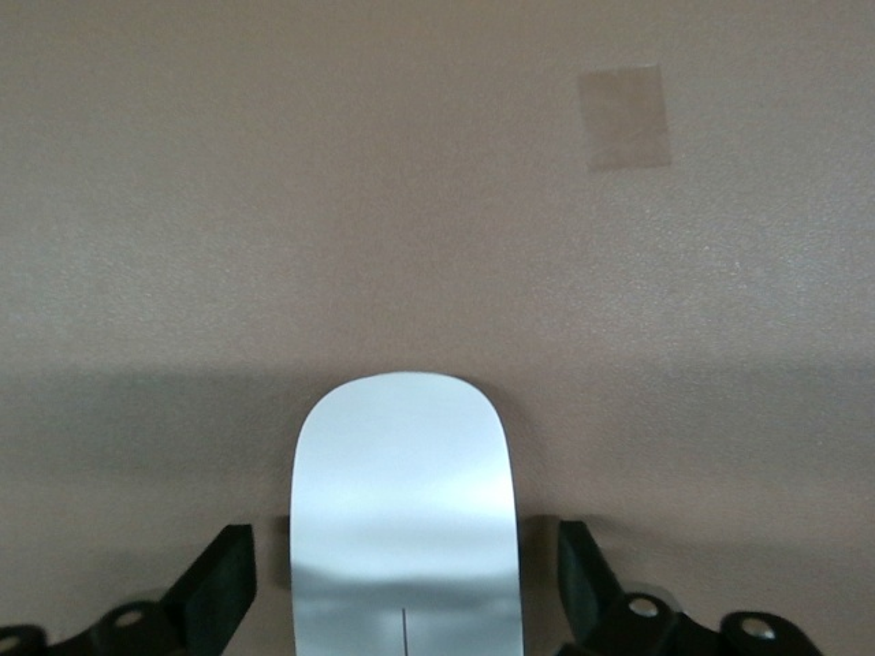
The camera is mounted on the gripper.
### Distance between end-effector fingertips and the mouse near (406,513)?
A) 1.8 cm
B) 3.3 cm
B

